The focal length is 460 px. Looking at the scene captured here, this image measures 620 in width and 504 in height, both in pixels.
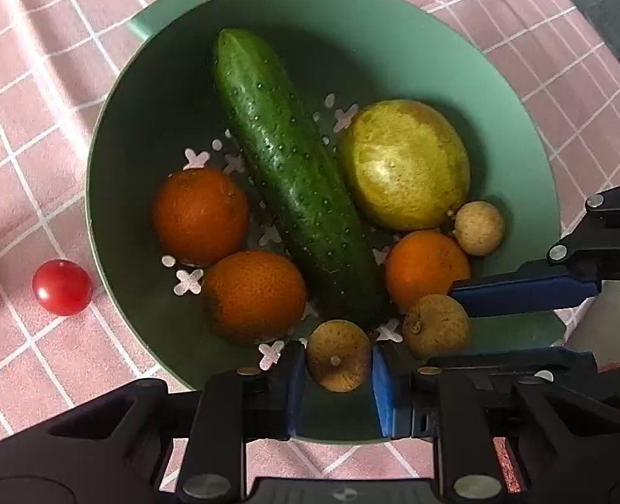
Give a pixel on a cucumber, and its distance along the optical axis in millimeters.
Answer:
[295, 177], 191 millimeters

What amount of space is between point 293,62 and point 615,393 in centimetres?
20.0

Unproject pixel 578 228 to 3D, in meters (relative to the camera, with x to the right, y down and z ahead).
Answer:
(0.097, -0.008, 0.146)

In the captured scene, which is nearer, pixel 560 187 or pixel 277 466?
pixel 277 466

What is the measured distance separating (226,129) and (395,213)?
100 millimetres

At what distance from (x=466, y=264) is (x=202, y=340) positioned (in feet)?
0.410

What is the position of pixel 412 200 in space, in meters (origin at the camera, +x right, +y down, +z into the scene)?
(0.045, -0.023, 0.200)

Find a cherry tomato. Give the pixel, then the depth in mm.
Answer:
(62, 287), 183 mm

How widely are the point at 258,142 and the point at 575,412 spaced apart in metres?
0.154

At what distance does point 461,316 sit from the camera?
0.159 meters

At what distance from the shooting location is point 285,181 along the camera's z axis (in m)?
0.192

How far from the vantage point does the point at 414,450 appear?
227mm

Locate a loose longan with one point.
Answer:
(477, 219)

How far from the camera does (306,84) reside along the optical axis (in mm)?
233

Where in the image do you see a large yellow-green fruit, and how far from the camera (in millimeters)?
(403, 165), 195 millimeters

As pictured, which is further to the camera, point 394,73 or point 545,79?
point 545,79

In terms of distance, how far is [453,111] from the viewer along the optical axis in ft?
0.726

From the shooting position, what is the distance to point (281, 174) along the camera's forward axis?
191 millimetres

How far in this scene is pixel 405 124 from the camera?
0.198 meters

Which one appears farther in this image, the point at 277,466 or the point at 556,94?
the point at 556,94

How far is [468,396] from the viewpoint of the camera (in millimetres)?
92

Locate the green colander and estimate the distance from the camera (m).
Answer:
(143, 152), 0.178 m
